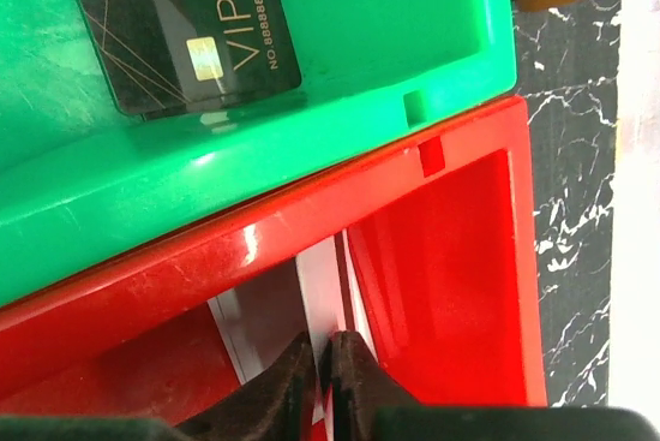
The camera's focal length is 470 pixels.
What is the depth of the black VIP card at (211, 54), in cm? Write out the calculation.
Real size: about 5.7 cm
Opposite edges: (99, 54), (294, 54)
Size in the image = 294 - 99 = 195 px
Depth = focal length * real size / size in the image = 470 * 5.7 / 195 = 13.7 cm
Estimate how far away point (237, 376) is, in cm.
16.6
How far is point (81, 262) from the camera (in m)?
0.06
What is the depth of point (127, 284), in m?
0.07
